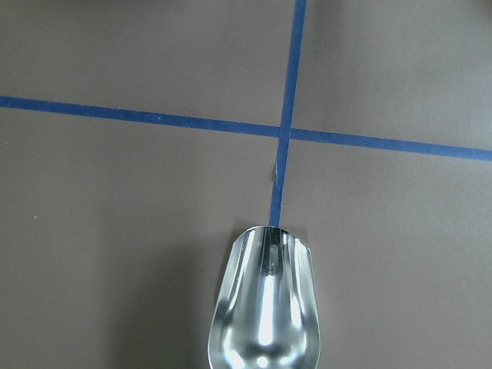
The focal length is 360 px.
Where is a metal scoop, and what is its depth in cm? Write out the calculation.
Position in the image: (265, 324)
Edge pixels: (218, 297), (314, 297)
Apparent span = 314 − 218 = 96 px
Physical span ≈ 8.9 cm
Depth = focal length × physical span ÷ apparent span = 360 × 8.9 ÷ 96 = 33.4 cm
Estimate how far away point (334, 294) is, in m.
0.345
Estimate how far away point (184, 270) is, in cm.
34.0
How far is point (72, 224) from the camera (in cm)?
33.6
